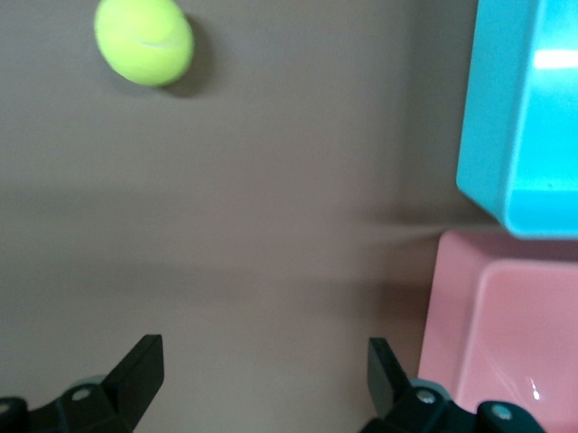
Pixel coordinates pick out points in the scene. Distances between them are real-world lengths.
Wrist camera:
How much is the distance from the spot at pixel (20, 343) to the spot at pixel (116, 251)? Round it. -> I'd say 6 inches.
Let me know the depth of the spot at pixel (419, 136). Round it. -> Maybe 12 inches.
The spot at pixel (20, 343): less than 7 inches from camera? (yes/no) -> No.
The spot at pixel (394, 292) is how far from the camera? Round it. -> Estimated at 14 inches.
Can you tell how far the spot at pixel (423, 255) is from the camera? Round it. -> Roughly 13 inches.
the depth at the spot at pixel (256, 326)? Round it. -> Maybe 15 inches.
